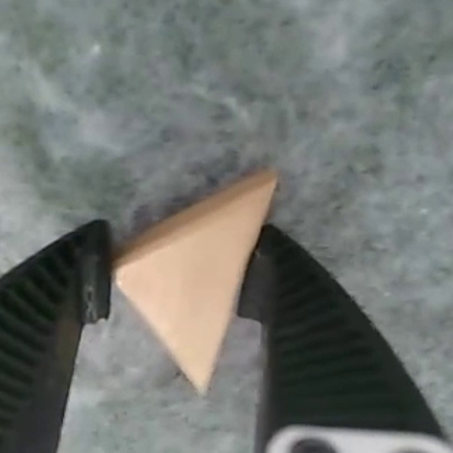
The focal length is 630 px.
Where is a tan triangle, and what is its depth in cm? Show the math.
Location: (193, 284)
Edge pixels: (124, 245), (241, 283)
Span in pixels = sqrt((241 - 124)^2 + (283 - 245)^2) = 123 px
True span: about 2.2 cm
Depth = focal length * true span / span in pixels = 630 * 2.2 / 123 = 11.3 cm
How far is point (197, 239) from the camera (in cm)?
10.6
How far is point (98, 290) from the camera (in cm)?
11.0
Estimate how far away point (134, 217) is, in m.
0.116
